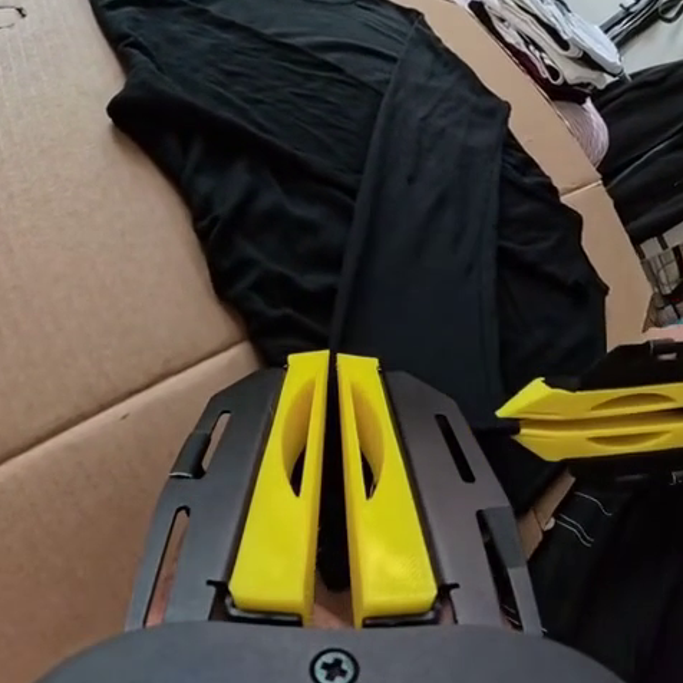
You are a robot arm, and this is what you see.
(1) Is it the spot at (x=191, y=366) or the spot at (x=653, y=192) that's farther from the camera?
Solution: the spot at (x=653, y=192)
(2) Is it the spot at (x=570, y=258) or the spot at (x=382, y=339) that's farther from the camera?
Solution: the spot at (x=570, y=258)
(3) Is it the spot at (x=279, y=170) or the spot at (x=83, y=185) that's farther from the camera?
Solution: the spot at (x=279, y=170)
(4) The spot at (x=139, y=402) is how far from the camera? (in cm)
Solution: approximately 18.4 cm
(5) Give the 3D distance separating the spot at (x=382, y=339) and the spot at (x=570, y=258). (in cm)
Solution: approximately 33.3 cm
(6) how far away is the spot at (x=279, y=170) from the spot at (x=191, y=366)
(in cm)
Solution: approximately 15.0 cm
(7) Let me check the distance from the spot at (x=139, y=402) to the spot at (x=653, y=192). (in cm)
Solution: approximately 217.7 cm
